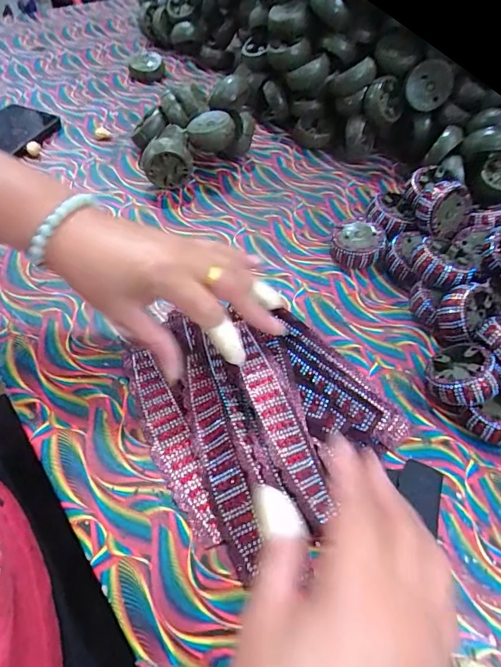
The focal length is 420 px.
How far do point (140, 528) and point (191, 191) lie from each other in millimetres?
355

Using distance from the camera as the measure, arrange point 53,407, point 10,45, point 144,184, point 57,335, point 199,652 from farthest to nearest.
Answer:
point 10,45 → point 144,184 → point 57,335 → point 53,407 → point 199,652

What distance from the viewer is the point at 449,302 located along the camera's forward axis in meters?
0.355

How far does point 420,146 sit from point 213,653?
22.28 inches

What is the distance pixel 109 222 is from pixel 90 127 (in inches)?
13.90

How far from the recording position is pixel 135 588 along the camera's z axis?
0.250 meters

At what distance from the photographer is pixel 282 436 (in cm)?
28.7

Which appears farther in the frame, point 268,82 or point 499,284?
point 268,82

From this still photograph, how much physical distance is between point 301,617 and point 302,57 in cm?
57.4

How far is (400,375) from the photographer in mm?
353

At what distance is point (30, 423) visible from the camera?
304 millimetres

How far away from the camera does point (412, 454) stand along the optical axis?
12.22 inches

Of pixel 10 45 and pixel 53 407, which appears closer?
pixel 53 407

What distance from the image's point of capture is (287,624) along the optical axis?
0.503 ft

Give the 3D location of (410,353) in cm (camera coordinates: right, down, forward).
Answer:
(13.9, 1.8, 36.4)

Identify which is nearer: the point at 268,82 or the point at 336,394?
the point at 336,394

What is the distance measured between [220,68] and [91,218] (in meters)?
0.555

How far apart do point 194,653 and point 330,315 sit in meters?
0.269

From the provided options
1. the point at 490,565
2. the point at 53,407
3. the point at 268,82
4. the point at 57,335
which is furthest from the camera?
the point at 268,82

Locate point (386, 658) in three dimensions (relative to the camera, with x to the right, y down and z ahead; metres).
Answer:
(0.045, 0.109, 0.140)

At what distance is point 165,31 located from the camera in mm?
721

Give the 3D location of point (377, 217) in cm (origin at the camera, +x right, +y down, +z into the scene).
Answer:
(13.4, -12.3, 44.4)

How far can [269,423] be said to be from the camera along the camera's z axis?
291mm
